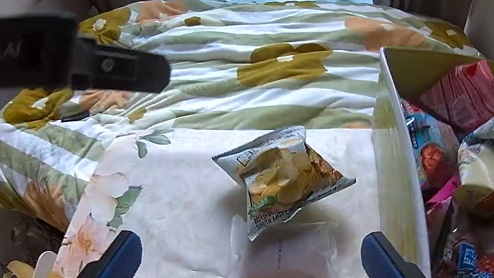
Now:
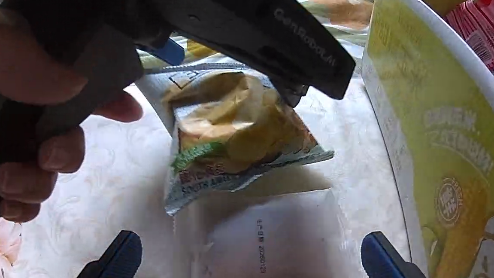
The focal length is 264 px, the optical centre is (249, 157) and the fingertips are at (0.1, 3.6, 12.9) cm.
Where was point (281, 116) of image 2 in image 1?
[307, 169]
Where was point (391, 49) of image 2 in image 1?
[384, 121]
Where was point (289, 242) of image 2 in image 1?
[295, 252]
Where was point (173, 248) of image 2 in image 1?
[229, 251]
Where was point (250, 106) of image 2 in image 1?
[285, 169]
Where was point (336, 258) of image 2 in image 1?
[323, 263]
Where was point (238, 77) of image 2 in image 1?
[276, 151]
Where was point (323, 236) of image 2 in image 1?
[315, 250]
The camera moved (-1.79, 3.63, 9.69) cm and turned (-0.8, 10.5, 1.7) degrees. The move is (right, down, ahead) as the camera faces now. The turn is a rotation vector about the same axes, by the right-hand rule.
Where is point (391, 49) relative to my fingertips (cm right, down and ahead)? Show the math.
In image 1: (384, 121)
Lens distortion: too large to triangulate
Estimated depth ≈ 17.1 cm
Right of the camera ≈ 11.1 cm
Down from the camera ≈ -8.4 cm
From the fingertips = (right, down, depth) − fingertips = (11.1, -8.4, 17.1) − (0.1, 3.6, 12.9) = (11.0, -12.0, 4.2) cm
Would closing now pinch that exact spot? no
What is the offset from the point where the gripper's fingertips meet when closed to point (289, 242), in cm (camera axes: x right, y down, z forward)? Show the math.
In image 1: (295, 252)
Lens distortion: small
Without the rotation = (295, 252) rotated by (0.8, -10.5, -1.7) degrees = (249, 246)
Shift in x = 249 − 289 = -40 px
Pixels from centre = 249 − 249 = 0 px
Depth = (focal length × move right − pixels from centre × move ahead) / shift = (264 × (-1.79) − 0 × 9.69) / (-40) = (-472.56 − 0) / (-40) = -472.56 / (-40) = 11.8 cm
Right of the camera ≈ 1.9 cm
Down from the camera ≈ 4.0 cm
From the fingertips = (right, down, depth) − fingertips = (1.9, 4.0, 11.8) − (0.1, 3.6, 12.9) = (1.8, 0.4, -1.1) cm
Would closing now pinch that exact spot? yes
